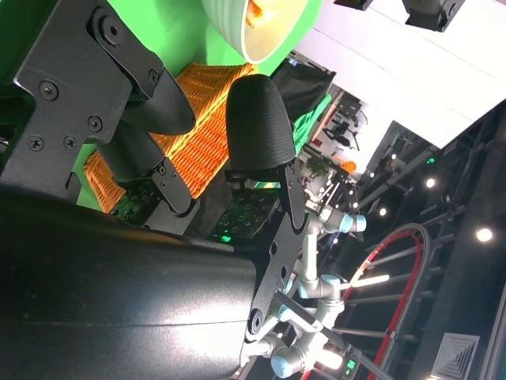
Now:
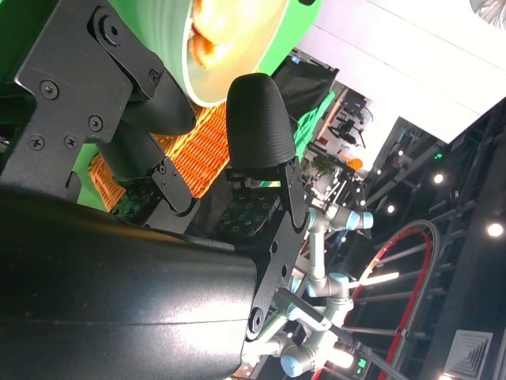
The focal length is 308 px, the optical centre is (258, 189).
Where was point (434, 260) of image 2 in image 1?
[424, 263]
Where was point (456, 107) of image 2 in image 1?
[450, 113]
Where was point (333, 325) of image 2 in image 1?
[324, 327]
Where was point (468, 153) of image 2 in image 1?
[460, 159]
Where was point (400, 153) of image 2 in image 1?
[393, 156]
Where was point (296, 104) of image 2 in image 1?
[293, 106]
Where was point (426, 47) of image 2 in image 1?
[422, 52]
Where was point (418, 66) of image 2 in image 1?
[414, 72]
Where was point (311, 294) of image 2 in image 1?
[302, 296]
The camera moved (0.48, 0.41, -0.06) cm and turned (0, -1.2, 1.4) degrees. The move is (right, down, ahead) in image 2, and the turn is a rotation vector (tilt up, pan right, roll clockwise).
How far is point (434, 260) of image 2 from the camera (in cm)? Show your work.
In image 1: (424, 263)
Lens distortion: small
Corrected for the turn = (424, 263) rotated by (0, 1.2, -1.4) degrees = (434, 260)
Parallax in x = 434 - 434 = 0 px, too small to triangulate
Depth ≈ 419.5 cm
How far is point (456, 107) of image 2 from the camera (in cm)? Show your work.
In image 1: (450, 113)
Lens distortion: small
Corrected for the turn = (450, 113) rotated by (0, 1.2, -1.4) degrees = (457, 107)
Parallax in x = 457 - 456 = 1 px, too small to triangulate
Depth ≈ 249.9 cm
